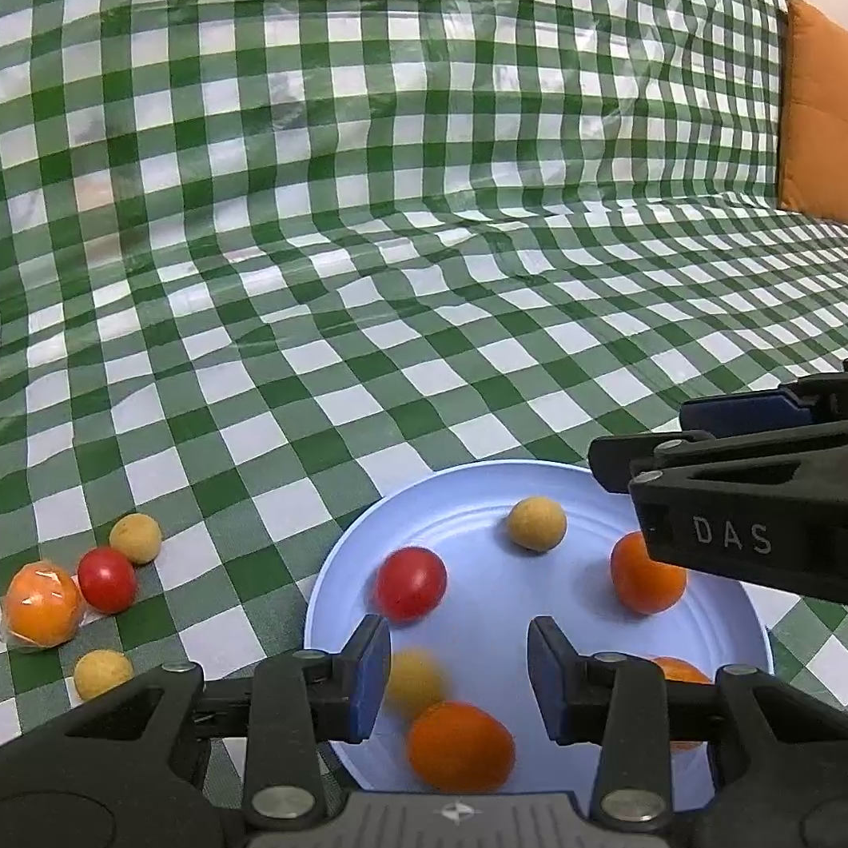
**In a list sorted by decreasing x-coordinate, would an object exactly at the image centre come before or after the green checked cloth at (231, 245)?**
before

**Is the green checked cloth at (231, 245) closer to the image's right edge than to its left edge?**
no

